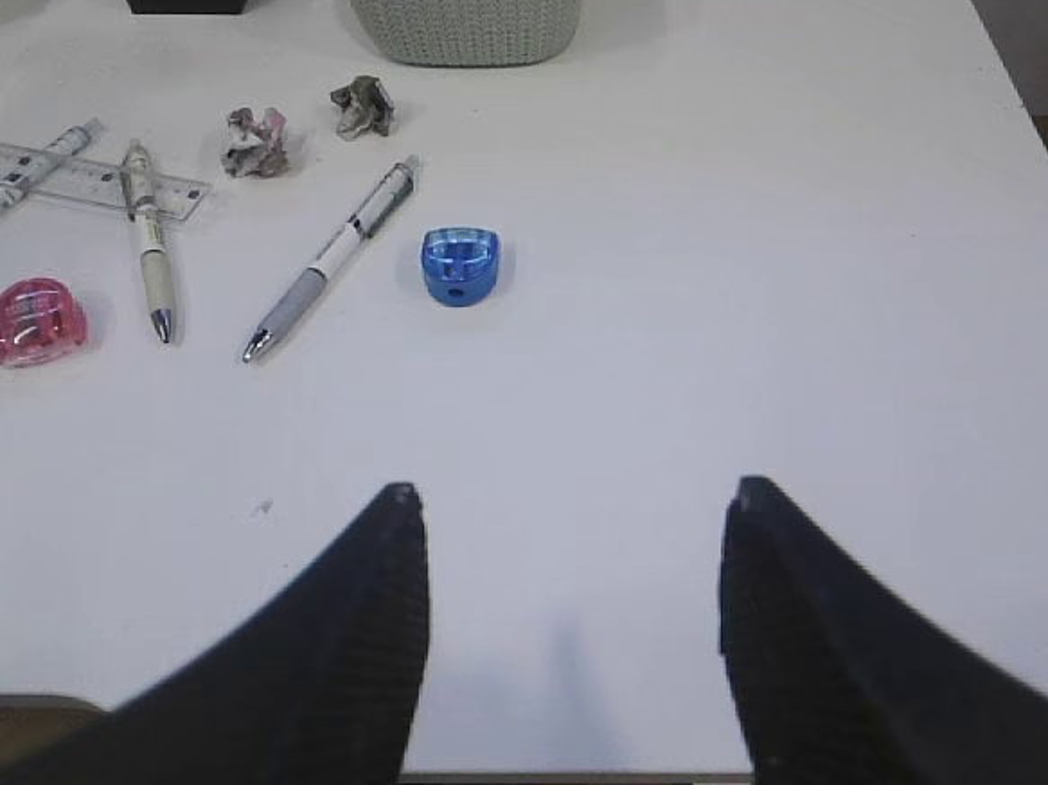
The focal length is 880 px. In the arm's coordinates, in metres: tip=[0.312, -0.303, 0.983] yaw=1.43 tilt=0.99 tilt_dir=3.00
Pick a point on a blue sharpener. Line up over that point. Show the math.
Blue sharpener: pixel (461, 255)
Spot straight below the gripper: (561, 732)
Offset right in the picture ≈ -0.047 m
Offset up in the picture ≈ 0.210 m
Picture right, in the arm's axes = (cos(yaw), sin(yaw)) = (cos(1.43), sin(1.43)) = (0.140, 0.990)
Picture up, in the arm's axes = (-sin(yaw), cos(yaw)) = (-0.990, 0.140)
Move = offset right × picture right + offset up × picture up = -0.047 × (0.140, 0.990) + 0.210 × (-0.990, 0.140) = (-0.214, -0.017) m
Target = tip + move = (0.312, -0.303) + (-0.214, -0.017) = (0.098, -0.320) m
Distance to move = √((-0.214)² + (-0.017)²) = 0.215 m
Lined up before the move (within 0.02 m)? 0.215 ≥ 0.02, so no
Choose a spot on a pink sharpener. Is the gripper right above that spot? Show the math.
Pink sharpener: pixel (42, 317)
Spot straight below the gripper: (561, 732)
Offset right in the picture ≈ -0.233 m
Offset up in the picture ≈ 0.176 m
Picture right, in the arm's axes = (cos(yaw), sin(yaw)) = (cos(1.43), sin(1.43)) = (0.140, 0.990)
Picture up, in the arm's axes = (-sin(yaw), cos(yaw)) = (-0.990, 0.140)
Move = offset right × picture right + offset up × picture up = -0.233 × (0.140, 0.990) + 0.176 × (-0.990, 0.140) = (-0.207, -0.206) m
Target = tip + move = (0.312, -0.303) + (-0.207, -0.206) = (0.105, -0.509) m
Distance to move = √((-0.207)² + (-0.206)²) = 0.292 m
Lined up (within 0.02 m)? 0.292 ≥ 0.02, so no
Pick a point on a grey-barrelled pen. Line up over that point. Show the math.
Grey-barrelled pen: pixel (398, 184)
Spot straight below the gripper: (561, 732)
Offset right in the picture ≈ -0.085 m
Offset up in the picture ≈ 0.269 m
Picture right, in the arm's axes = (cos(yaw), sin(yaw)) = (cos(1.43), sin(1.43)) = (0.140, 0.990)
Picture up, in the arm's axes = (-sin(yaw), cos(yaw)) = (-0.990, 0.140)
Move = offset right × picture right + offset up × picture up = -0.085 × (0.140, 0.990) + 0.269 × (-0.990, 0.140) = (-0.278, -0.046) m
Target = tip + move = (0.312, -0.303) + (-0.278, -0.046) = (0.034, -0.349) m
Distance to move = √((-0.278)² + (-0.046)²) = 0.282 m
Lined up before the move (within 0.02 m)? 0.282 ≥ 0.02, so no
